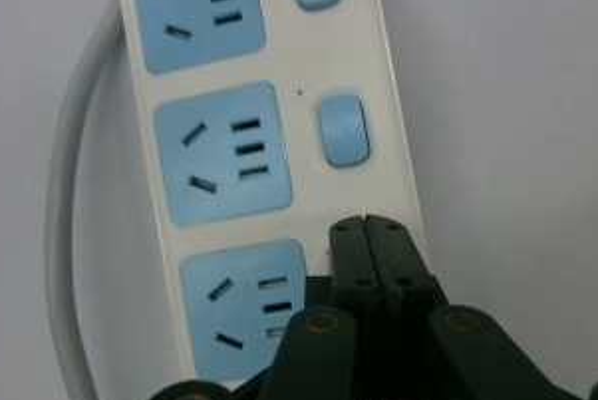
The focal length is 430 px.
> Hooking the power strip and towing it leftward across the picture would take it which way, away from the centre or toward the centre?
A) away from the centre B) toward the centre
B
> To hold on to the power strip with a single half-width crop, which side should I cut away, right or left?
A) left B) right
A
